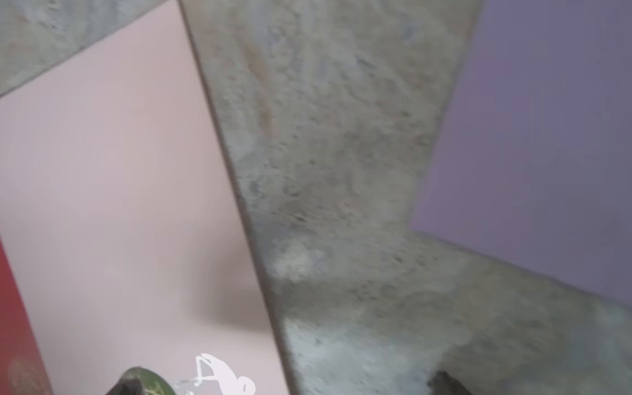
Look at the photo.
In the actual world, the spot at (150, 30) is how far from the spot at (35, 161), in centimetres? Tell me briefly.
The spot at (150, 30) and the spot at (35, 161) are 7.2 centimetres apart.

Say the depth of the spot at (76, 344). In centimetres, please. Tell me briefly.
Along the camera's viewing axis, the spot at (76, 344) is 15.0 centimetres out.

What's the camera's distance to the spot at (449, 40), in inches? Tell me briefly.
The spot at (449, 40) has a depth from the camera of 3.1 inches.

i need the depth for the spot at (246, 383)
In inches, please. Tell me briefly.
The distance from the camera to the spot at (246, 383) is 4.9 inches.

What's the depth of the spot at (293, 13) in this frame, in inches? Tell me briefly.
Looking through the camera, the spot at (293, 13) is about 3.4 inches away.

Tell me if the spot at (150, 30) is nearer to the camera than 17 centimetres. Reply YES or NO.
YES.

